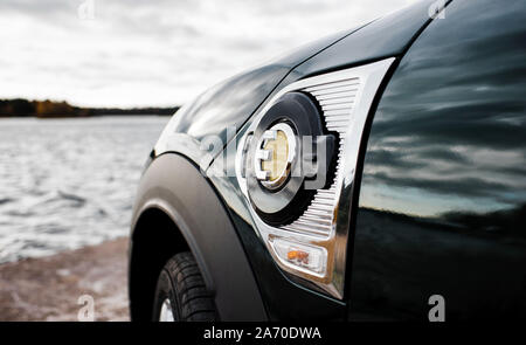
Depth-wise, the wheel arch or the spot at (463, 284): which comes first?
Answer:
the spot at (463, 284)
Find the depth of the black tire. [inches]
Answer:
~37.7 inches
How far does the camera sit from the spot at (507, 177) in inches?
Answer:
~22.5 inches
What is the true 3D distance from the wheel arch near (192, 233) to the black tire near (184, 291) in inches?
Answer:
~4.5 inches
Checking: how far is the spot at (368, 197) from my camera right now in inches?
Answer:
~25.8 inches
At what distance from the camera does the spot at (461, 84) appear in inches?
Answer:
~24.4 inches
